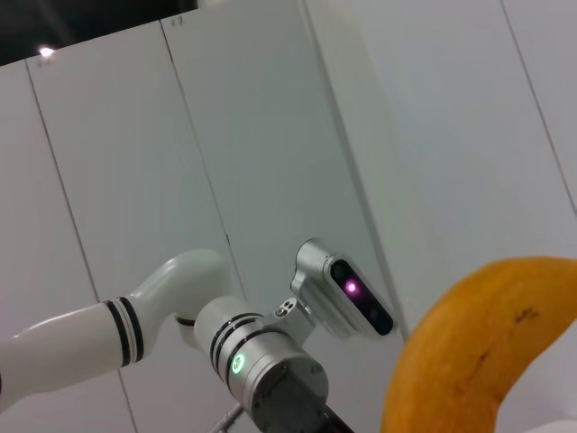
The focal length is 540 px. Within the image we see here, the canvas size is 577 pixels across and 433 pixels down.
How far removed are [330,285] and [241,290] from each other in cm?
103.7

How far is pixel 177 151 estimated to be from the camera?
141.4cm

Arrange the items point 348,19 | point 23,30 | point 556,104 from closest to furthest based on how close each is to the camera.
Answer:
point 556,104
point 348,19
point 23,30

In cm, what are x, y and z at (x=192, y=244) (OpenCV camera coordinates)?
(-26.6, 6.6, 142.2)

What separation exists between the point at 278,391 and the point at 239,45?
1207 millimetres

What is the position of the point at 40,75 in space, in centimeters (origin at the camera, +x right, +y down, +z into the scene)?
(-65.1, -36.7, 140.9)

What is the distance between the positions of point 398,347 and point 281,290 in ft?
1.09

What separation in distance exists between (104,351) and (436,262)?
71.0 cm

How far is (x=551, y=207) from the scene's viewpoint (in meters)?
0.65

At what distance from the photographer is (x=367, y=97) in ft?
3.77

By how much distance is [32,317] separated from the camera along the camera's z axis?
140.9 centimetres

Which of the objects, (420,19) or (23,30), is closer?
(420,19)

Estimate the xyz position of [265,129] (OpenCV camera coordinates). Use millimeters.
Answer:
(-75, -231, 1410)

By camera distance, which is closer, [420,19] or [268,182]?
[420,19]

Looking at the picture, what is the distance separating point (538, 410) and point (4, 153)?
132.9 cm

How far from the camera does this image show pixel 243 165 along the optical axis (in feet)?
4.64

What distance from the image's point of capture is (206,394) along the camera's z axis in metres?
1.41

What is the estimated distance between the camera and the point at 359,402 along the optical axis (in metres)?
1.40

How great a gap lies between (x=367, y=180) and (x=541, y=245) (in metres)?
0.68

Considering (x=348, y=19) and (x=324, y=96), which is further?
(x=324, y=96)

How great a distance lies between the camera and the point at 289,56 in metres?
1.40

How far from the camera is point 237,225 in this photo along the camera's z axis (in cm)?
142.0

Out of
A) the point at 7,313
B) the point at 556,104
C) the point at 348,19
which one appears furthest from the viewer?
the point at 7,313
